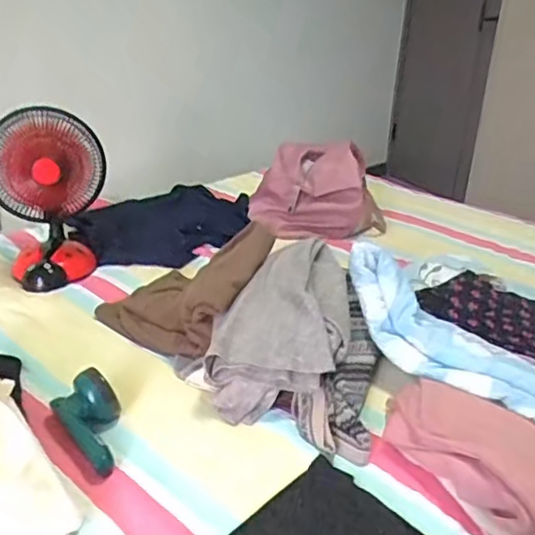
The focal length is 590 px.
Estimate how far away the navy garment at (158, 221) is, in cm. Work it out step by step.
Edges: (84, 245), (249, 198)
Physical size ≈ 40.7 cm
Size in the image = √((249 − 84)² + (245 − 198)²) = 172 px
Depth = focal length × physical size ÷ size in the image = 590 × 40.7 ÷ 172 = 139.6 cm
